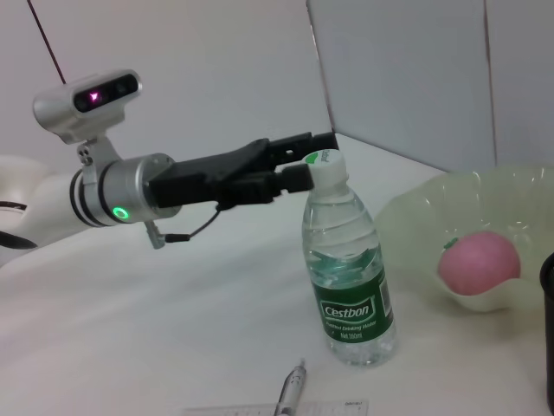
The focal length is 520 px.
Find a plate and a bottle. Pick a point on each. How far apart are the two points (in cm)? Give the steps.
Plate: at (415, 208), depth ≈ 55.4 cm
Bottle: at (351, 277), depth ≈ 39.1 cm
Difference in the image plane ≈ 10.4 cm
Depth difference = 55.4 - 39.1 = 16.3 cm
Straight-line distance = √(difference in the image plane² + depth difference²) = √(10.4² + 16.3²) = 19.3 cm
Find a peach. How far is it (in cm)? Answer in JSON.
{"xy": [480, 260], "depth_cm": 43.3}
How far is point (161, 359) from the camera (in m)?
0.51
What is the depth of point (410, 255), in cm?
50.3
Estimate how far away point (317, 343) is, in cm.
47.2
